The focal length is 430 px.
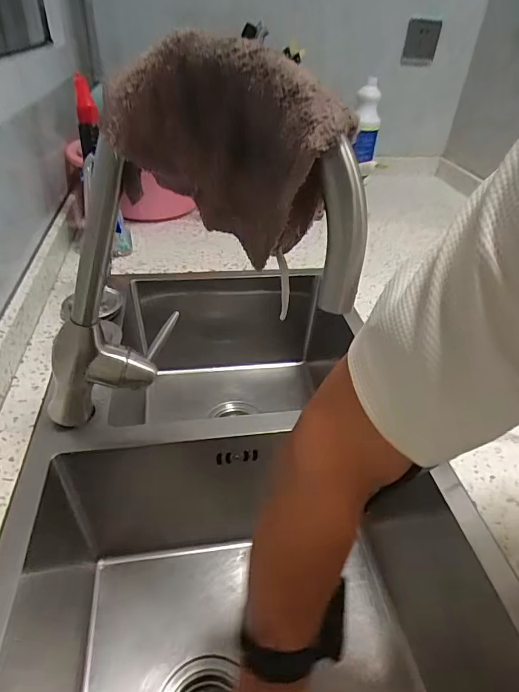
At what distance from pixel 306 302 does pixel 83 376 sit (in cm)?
69.4

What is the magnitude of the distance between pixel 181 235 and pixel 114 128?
588 millimetres

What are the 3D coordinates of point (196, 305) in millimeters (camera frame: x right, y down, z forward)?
(-154, -98, 1043)

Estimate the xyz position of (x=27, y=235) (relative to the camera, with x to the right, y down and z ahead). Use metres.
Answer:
(-0.335, -0.159, 0.617)

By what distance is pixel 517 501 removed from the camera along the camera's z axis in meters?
0.411

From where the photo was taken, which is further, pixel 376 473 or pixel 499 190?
pixel 376 473

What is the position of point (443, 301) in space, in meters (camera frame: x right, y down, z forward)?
(0.089, -0.022, 0.207)

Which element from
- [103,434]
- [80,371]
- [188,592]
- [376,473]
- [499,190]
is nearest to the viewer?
[499,190]

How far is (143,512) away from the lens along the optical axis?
0.591 metres

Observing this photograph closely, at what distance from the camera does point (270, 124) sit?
229 millimetres

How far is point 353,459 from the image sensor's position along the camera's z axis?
0.283 m

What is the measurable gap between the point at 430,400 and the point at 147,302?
0.862m

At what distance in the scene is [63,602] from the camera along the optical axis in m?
0.509

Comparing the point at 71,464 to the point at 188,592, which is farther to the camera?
the point at 188,592

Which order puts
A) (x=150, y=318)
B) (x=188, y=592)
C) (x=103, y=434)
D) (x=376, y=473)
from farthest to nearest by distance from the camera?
(x=150, y=318) > (x=188, y=592) > (x=103, y=434) > (x=376, y=473)

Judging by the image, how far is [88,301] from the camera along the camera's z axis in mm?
368

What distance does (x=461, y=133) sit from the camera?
1.212 meters

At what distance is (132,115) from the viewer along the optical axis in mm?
254

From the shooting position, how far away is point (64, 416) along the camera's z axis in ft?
1.459

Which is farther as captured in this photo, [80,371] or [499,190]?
[80,371]

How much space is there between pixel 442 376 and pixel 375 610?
16.92 inches

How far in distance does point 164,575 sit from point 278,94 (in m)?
0.552

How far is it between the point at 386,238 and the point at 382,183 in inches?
14.68
